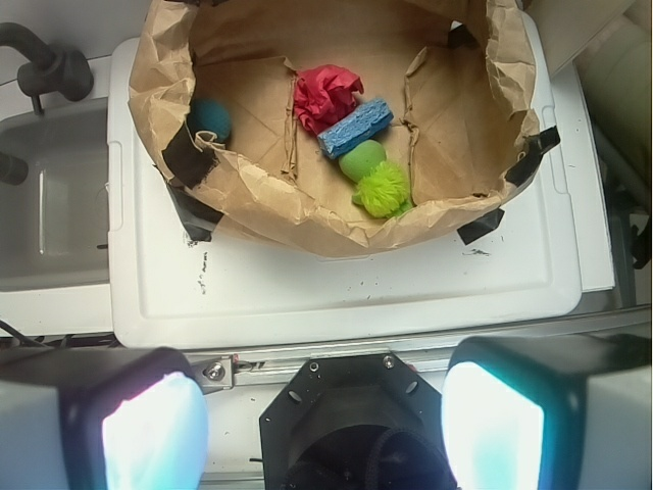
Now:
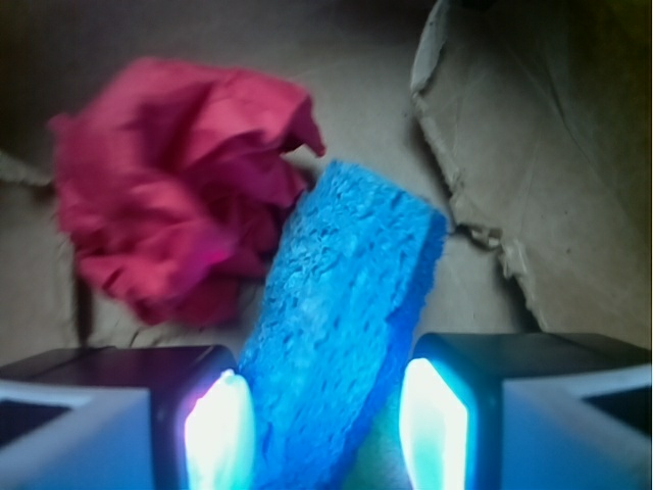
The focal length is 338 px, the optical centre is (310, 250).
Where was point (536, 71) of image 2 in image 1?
[460, 79]
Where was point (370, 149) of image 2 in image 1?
[389, 90]
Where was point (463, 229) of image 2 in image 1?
[406, 122]
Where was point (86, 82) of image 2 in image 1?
[305, 39]
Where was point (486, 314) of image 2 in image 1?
[402, 149]
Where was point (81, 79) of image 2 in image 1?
[304, 37]
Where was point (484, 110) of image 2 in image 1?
[432, 88]
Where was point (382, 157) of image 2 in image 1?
[391, 94]
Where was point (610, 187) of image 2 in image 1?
[467, 127]
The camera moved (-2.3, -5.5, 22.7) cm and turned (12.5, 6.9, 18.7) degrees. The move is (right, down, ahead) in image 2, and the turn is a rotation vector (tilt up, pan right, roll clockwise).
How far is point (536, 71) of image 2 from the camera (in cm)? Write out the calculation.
In image 1: (460, 79)
Lens distortion: too large to triangulate
Depth ≈ 10.4 cm
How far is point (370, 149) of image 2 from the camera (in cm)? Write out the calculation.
In image 1: (389, 90)
Lens distortion: small
Without the rotation = (389, 90) rotated by (-12.5, -6.9, -18.7) degrees = (304, 165)
Disparity in x = 304 - 370 = -66 px
Pixels from centre = 304 - 310 = -6 px
Depth = (focal length × move right - pixels from centre × move ahead) / disparity = (338 × (-2.3) - (-6) × 22.7) / (-66) = (-777.4 - (-136.2)) / (-66) = -641.2 / (-66) = 9.7 cm
